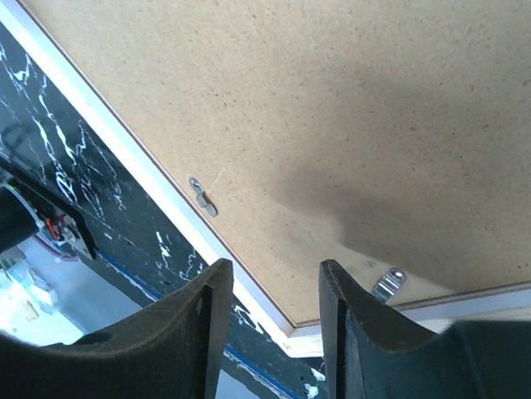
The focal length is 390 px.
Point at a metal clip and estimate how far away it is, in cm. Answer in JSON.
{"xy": [201, 198], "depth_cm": 19.9}
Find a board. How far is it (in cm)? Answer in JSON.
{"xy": [429, 137], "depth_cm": 11.5}
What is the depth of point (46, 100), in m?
0.275
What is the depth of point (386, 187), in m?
0.134
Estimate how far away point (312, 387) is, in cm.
29.8
